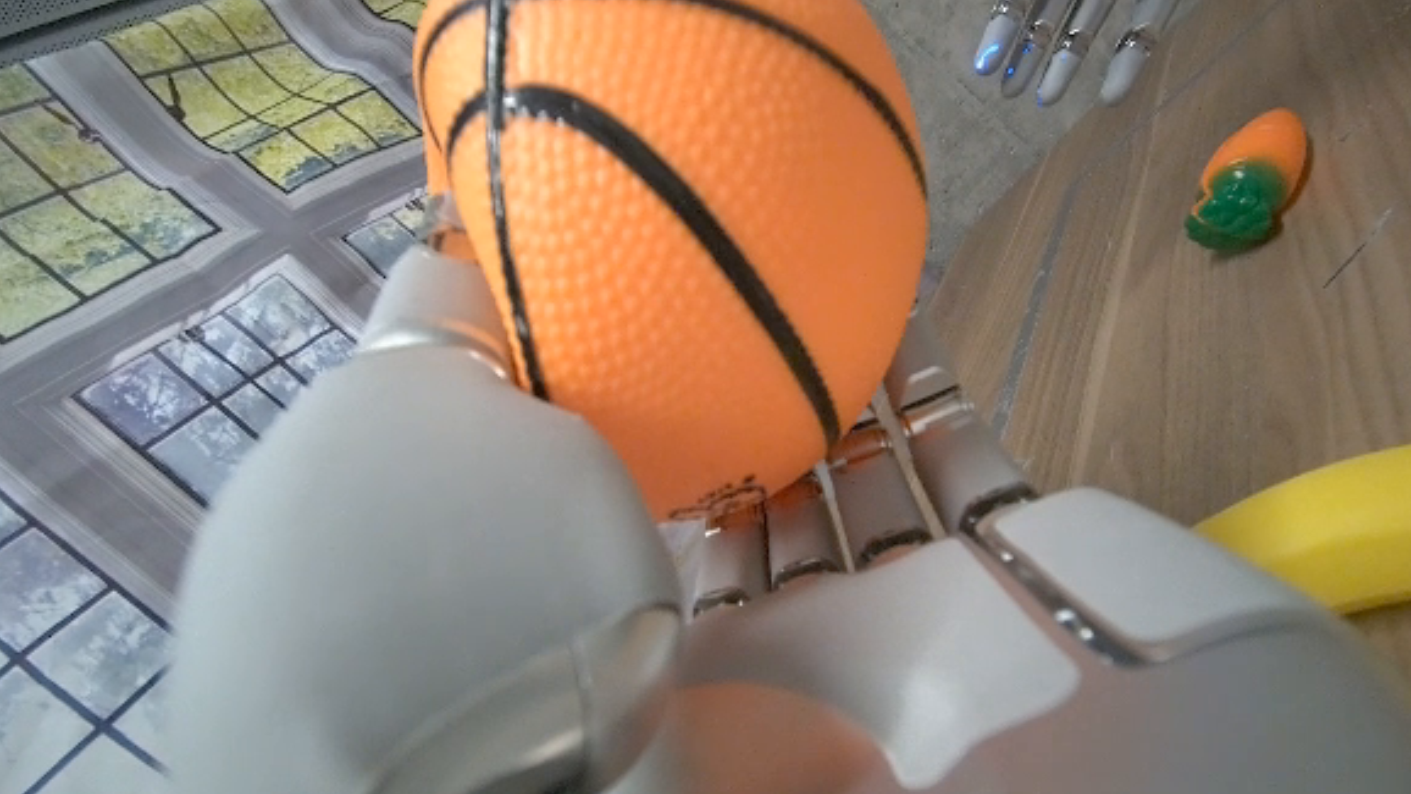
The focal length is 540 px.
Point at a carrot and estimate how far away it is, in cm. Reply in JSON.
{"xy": [1253, 174], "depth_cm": 27.5}
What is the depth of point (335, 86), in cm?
61.7
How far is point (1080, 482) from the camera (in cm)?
28.7
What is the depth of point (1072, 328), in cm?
39.7
